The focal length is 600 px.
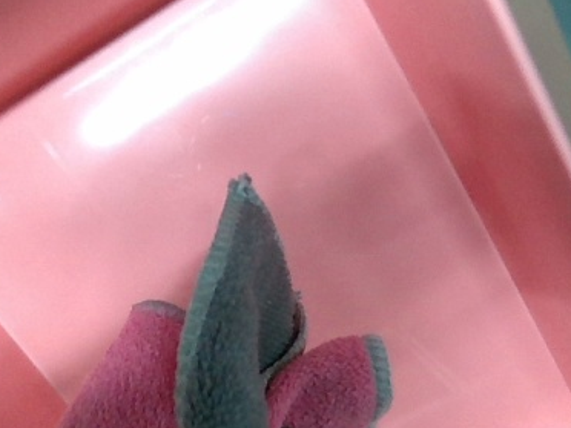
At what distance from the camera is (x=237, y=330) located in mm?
112

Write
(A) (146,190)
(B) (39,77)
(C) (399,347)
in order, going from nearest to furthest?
(B) (39,77)
(A) (146,190)
(C) (399,347)

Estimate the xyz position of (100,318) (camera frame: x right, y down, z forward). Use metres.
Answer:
(-0.088, 0.050, 0.281)

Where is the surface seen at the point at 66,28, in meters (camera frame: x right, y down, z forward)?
(-0.079, -0.067, 0.218)

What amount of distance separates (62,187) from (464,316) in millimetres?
203

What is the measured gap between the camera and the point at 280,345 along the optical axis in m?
0.167

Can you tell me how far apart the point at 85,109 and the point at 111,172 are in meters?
0.029

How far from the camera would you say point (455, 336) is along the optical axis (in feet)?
0.980

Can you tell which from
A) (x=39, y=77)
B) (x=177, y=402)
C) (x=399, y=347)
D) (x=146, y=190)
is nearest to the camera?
(x=177, y=402)

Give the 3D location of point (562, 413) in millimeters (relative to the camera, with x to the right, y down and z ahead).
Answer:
(150, 108, 313)

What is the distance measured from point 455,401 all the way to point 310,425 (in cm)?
17.1

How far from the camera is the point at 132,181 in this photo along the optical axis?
270mm

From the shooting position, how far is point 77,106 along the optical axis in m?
0.262

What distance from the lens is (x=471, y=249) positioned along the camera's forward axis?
0.951 feet

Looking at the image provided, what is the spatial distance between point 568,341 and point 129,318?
7.90 inches

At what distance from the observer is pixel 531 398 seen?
12.18 inches

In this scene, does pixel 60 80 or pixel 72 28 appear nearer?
pixel 72 28

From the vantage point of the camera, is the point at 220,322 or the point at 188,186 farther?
the point at 188,186

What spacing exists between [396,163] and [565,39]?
98 mm

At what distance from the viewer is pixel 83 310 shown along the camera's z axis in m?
0.280

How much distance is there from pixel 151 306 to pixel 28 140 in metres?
0.090

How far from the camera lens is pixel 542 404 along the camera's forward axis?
1.019 ft

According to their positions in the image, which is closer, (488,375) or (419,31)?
(419,31)
